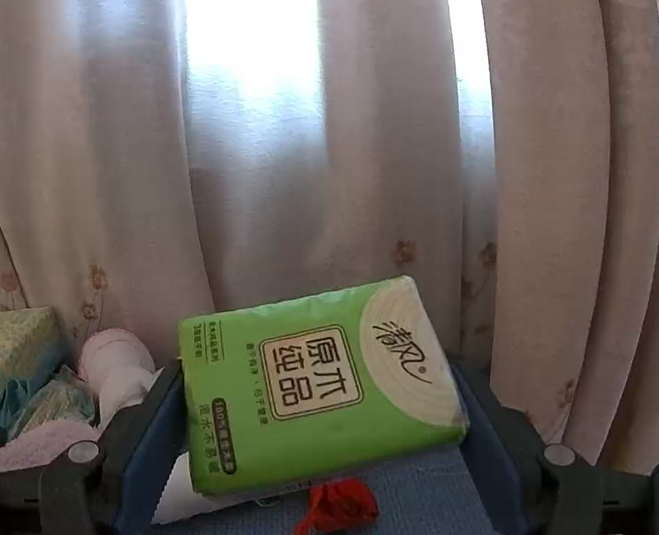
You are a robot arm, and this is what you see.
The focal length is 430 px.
Under 20 cm from the camera, the point at 152,439? Yes
Find a green tissue pack. Give the pixel, then the depth in cm. 320,388, 9.8 cm
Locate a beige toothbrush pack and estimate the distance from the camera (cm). No beige toothbrush pack in view
